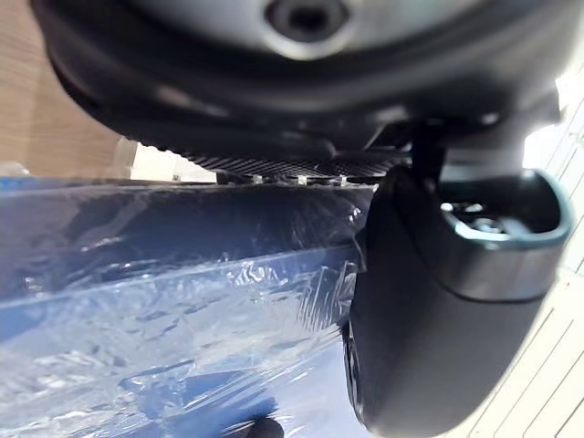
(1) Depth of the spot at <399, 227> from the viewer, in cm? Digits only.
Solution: 6.0
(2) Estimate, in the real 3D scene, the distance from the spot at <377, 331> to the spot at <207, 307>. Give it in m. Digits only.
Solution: 0.045
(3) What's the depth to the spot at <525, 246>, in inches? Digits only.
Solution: 1.8
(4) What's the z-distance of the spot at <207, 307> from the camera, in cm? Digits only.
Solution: 6.1
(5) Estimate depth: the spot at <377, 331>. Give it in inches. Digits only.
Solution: 2.9
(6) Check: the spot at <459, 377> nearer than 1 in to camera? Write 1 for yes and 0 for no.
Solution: 0
